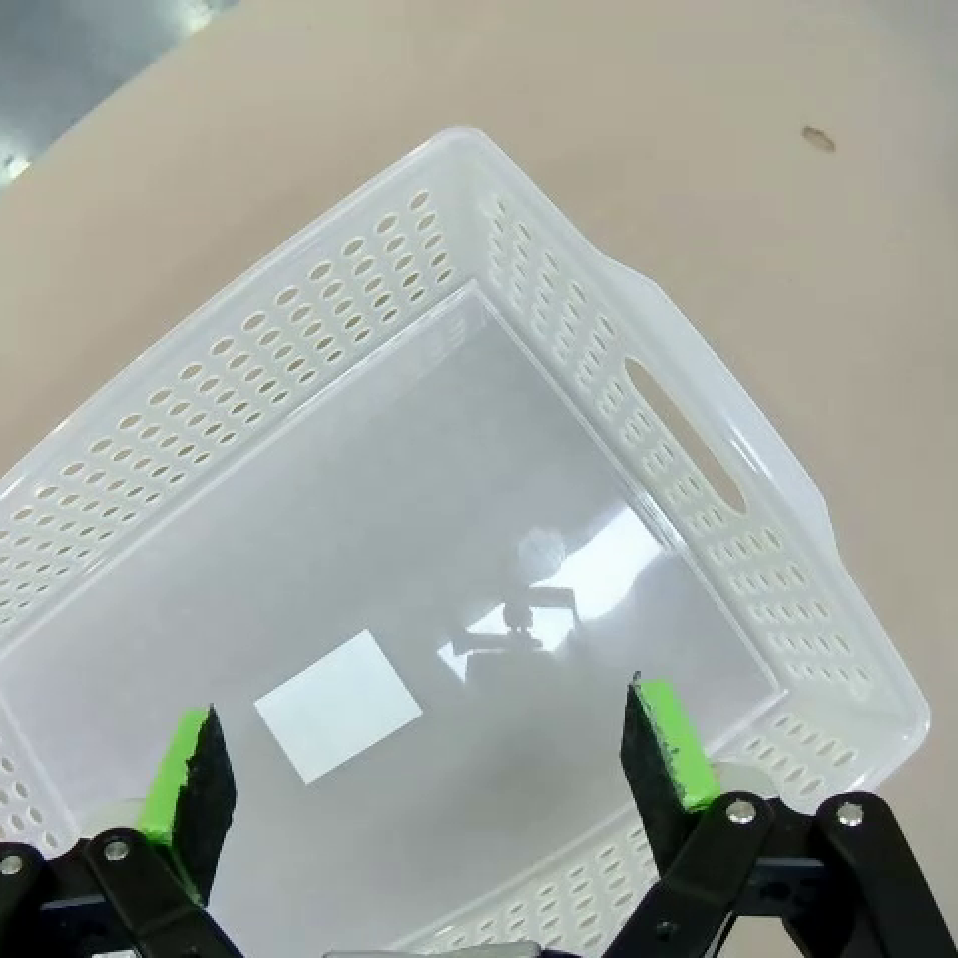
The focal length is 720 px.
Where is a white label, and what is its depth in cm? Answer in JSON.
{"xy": [338, 703], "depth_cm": 24.2}
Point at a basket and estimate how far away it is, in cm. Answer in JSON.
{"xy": [264, 382], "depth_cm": 23.1}
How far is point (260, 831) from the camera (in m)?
0.24
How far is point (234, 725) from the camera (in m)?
0.25
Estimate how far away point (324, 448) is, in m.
0.26
